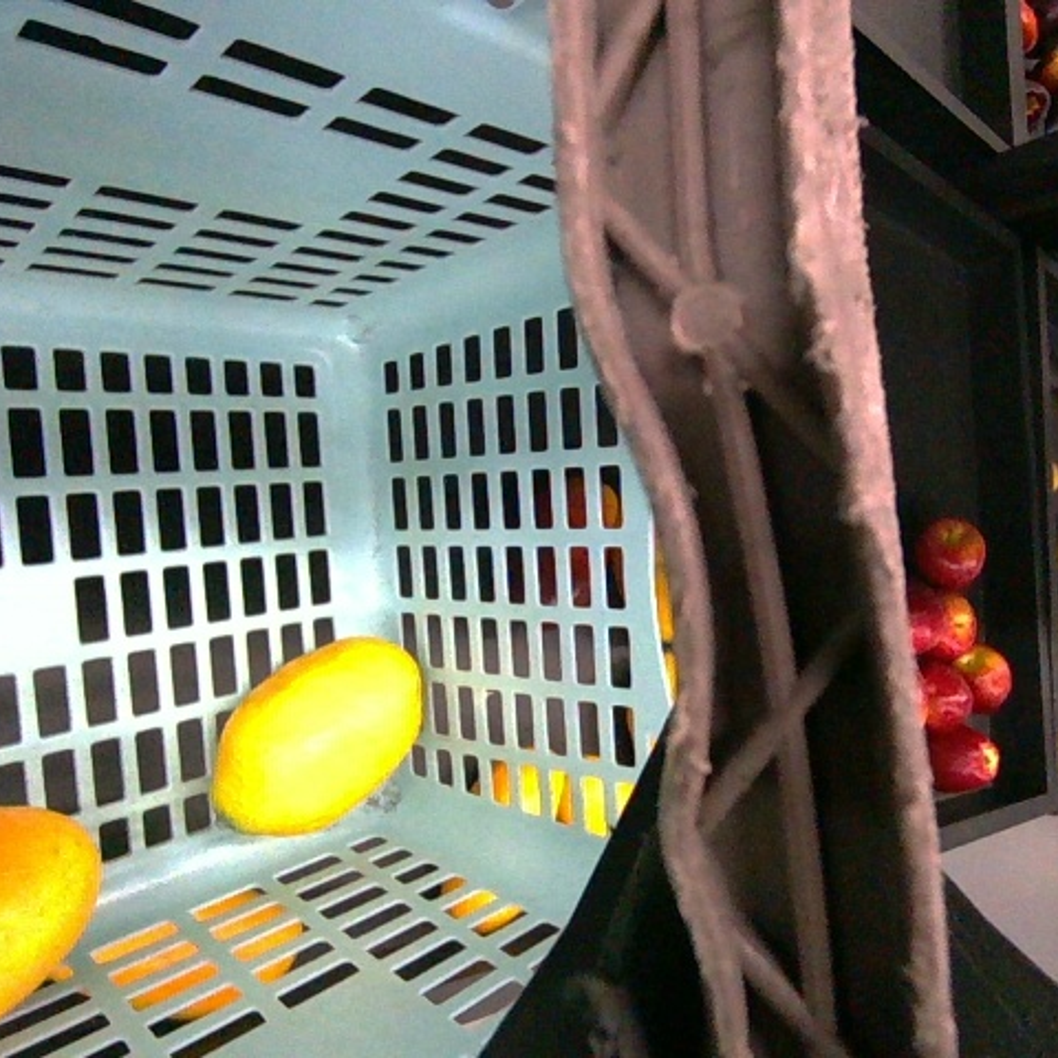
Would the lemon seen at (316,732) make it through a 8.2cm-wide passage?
Yes.

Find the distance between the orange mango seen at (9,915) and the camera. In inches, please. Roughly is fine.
Around 9in.

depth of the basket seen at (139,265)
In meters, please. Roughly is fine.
Roughly 0.27m.

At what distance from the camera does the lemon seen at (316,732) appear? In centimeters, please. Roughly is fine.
31cm or so.

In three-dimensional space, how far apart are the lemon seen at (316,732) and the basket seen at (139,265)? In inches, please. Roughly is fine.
It's about 6in.

